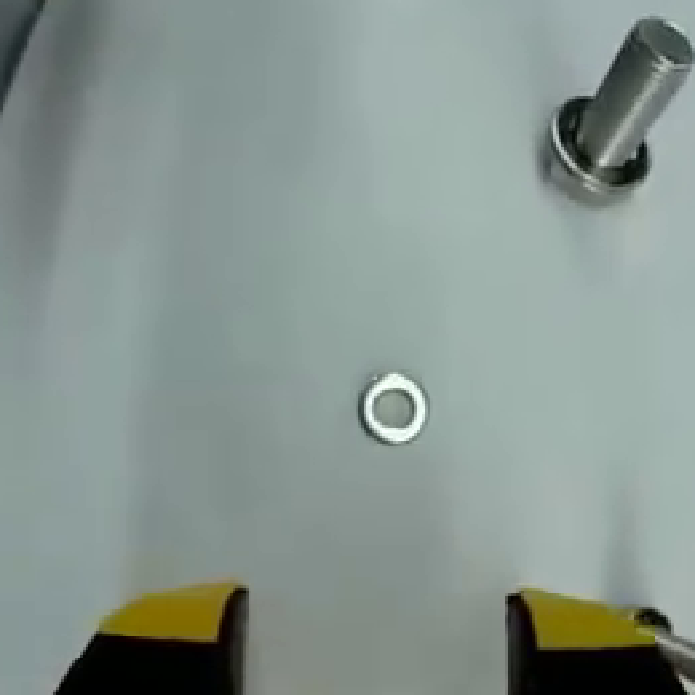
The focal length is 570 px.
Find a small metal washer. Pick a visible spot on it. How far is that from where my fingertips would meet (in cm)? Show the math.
Where the fingertips would meet: at (369, 608), depth ≈ 12.5 cm
Small metal washer: at (391, 383), depth ≈ 15.9 cm
Ahead = object depth − fingertip depth = 15.9 − 12.5 = 3.4 cm
Right of the fingertips ≈ 0.7 cm
Down from the fingertips ≈ -5.2 cm
Total distance = √(ahead² + right² + down²) = √(3.4² + 0.7² + (-5.2)²) = 6.3 cm
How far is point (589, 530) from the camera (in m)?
0.15
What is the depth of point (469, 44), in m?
0.19
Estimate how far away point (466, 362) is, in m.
0.16
